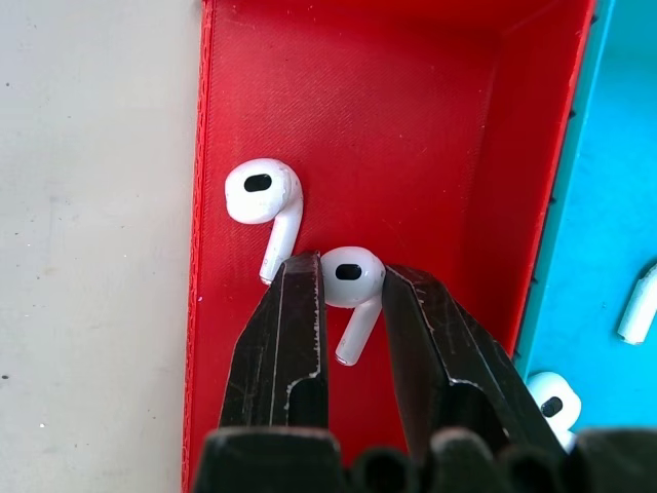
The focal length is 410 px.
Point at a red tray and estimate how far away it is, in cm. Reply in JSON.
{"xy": [416, 113], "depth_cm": 11.0}
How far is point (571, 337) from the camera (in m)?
0.12
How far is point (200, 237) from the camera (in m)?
0.11
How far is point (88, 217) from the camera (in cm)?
10.3
